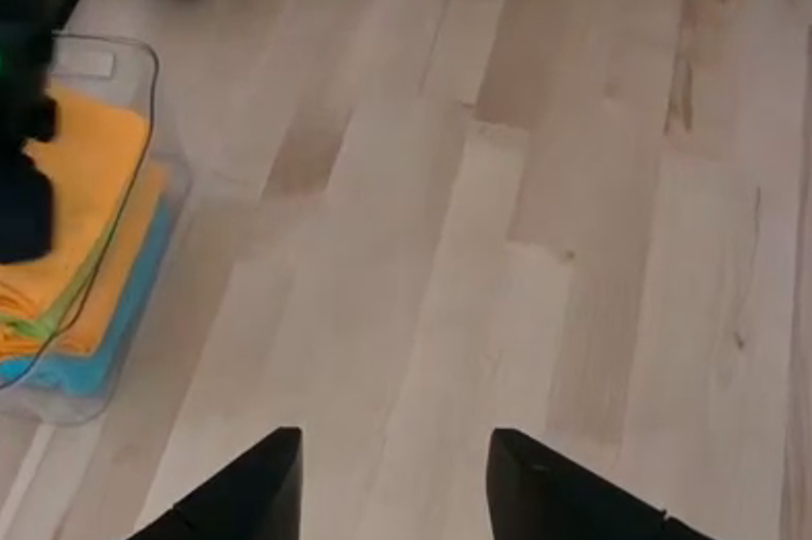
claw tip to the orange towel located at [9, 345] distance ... 38.2 cm
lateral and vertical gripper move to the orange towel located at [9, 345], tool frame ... left by 22.0 cm; down by 8.5 cm
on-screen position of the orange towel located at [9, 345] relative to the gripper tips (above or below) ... above
